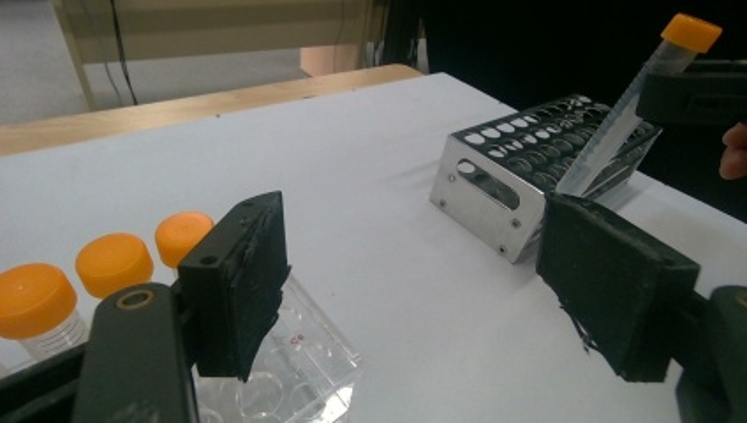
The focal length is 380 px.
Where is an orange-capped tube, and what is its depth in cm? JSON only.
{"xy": [182, 230], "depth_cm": 14.0}
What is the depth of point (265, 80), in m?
2.163
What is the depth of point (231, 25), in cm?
146.4
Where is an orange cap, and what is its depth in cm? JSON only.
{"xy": [37, 293], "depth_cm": 11.2}
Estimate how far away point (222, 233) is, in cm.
7.6
